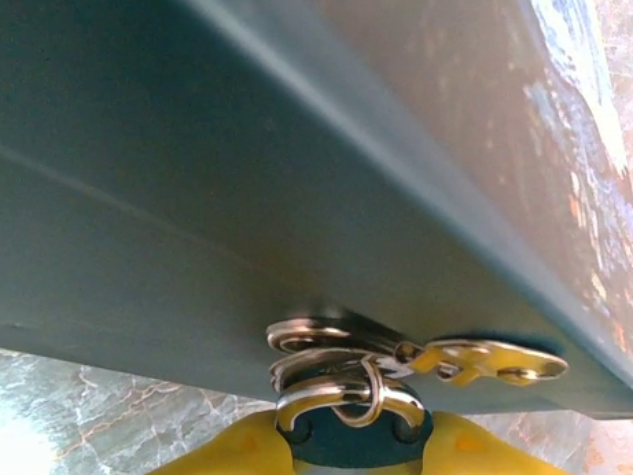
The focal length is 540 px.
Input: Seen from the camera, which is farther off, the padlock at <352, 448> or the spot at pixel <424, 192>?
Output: The padlock at <352, 448>.
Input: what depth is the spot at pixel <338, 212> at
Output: Approximately 4.6 cm.
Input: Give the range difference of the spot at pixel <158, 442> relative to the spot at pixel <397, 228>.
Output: Approximately 11.2 cm.
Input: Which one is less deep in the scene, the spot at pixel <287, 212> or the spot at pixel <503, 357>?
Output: The spot at pixel <287, 212>.
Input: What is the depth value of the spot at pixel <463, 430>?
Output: Approximately 8.3 cm.
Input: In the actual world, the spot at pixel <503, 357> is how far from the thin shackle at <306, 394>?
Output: Approximately 2.8 cm.
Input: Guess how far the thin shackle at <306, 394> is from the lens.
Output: Approximately 7.7 cm.
